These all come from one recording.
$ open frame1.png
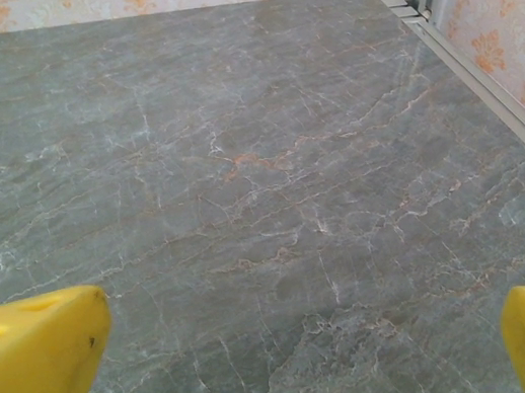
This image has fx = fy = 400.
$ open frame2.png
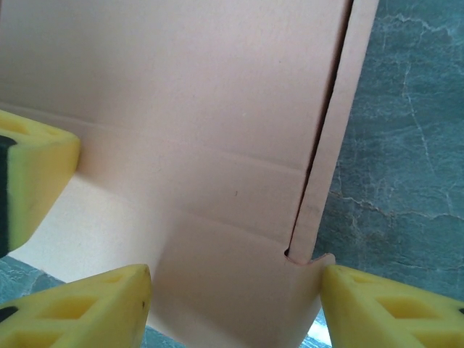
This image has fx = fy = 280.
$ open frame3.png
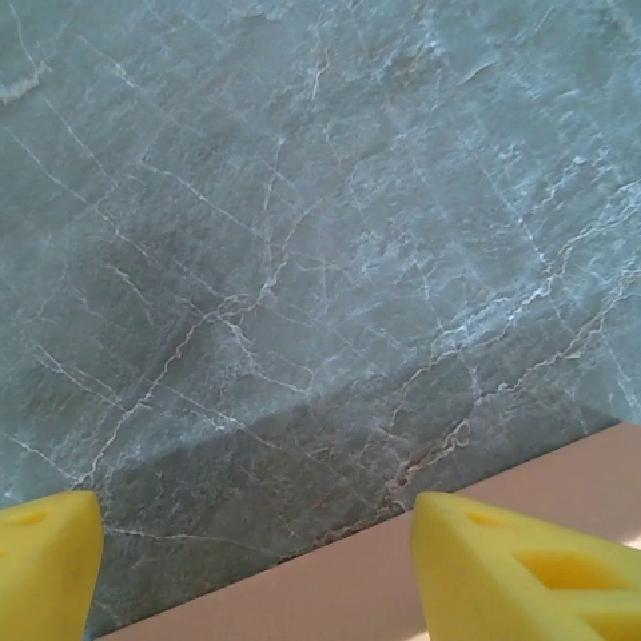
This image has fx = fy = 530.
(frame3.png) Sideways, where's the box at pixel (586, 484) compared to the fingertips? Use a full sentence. The left/right gap between the gripper fingers and the box at pixel (586, 484) measures 76 mm right.
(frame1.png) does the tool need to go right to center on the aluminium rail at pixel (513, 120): yes
